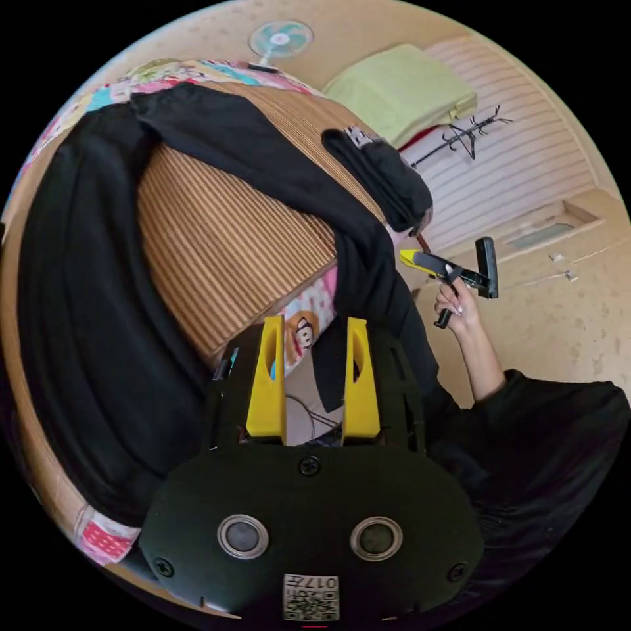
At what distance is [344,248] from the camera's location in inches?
12.75

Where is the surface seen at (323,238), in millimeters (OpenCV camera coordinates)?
(9, -159, 325)

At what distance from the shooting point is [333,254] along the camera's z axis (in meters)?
0.330

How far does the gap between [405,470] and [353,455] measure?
18 millimetres

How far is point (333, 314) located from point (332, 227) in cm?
16.9

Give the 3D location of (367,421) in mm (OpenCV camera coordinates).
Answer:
(19, 39, 65)

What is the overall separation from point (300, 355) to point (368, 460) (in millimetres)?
259

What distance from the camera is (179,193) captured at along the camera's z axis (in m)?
0.182

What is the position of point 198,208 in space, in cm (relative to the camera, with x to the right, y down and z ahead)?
(-17.1, -16.4, 20.0)

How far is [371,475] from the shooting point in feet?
0.141

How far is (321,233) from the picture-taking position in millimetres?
326

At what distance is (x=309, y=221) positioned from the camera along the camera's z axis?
31.5cm

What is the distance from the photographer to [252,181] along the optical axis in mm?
245

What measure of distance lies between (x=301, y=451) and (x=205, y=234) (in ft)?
0.876

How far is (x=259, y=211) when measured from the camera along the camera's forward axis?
0.258 m

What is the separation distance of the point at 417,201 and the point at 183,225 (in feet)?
2.138

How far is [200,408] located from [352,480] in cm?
18.9

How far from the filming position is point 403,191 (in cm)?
46.4
